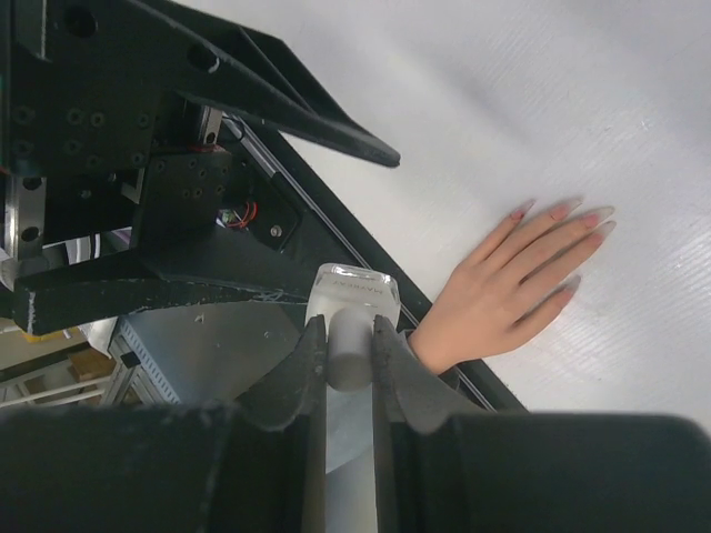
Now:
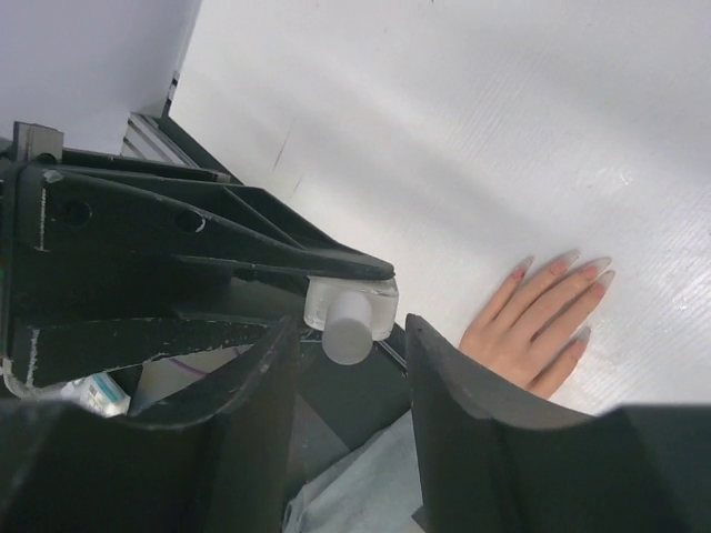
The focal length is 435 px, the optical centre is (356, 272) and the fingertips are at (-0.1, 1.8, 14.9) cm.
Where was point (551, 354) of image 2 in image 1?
[537, 299]
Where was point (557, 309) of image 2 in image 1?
[550, 254]
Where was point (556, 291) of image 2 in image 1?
[552, 236]
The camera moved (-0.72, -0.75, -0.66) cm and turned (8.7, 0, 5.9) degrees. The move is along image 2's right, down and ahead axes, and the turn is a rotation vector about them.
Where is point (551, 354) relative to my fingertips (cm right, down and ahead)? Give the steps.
Same point in image 1: (537, 299)
Lens distortion: small
With the camera's turn undone = (537, 299) rotated by (-8.7, 0, -5.9) degrees = (546, 347)
Parallax in y = 347 - 354 = -7 px, too small to triangulate
Estimated depth ~ 34.9 cm
Right of the camera ~ 15.8 cm
Down from the camera ~ 6.7 cm
Offset = (right, down, depth) - fingertips = (15.8, 6.7, 34.9) - (-0.1, 1.8, 14.9) = (15.9, 4.9, 20.0) cm
If I closed now, would that point be between the fingertips? no
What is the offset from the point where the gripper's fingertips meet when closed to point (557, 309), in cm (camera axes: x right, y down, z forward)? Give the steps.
Same point in image 1: (550, 254)
Lens distortion: small
With the camera's turn undone = (550, 254) rotated by (-8.7, 0, -5.9) degrees = (551, 300)
Parallax in y = 300 - 309 = -9 px, too small to triangulate
Estimated depth ~ 34.7 cm
Right of the camera = (x - centre x) * depth / focal length = (557 - 356) * 34.7 / 435 = 16.0 cm
Down from the camera = (y - centre y) * depth / focal length = (309 - 272) * 34.7 / 435 = 3.0 cm
Offset = (right, down, depth) - fingertips = (16.0, 3.0, 34.7) - (-0.1, 1.8, 14.9) = (16.1, 1.2, 19.8) cm
If I closed now, would that point be between the fingertips? no
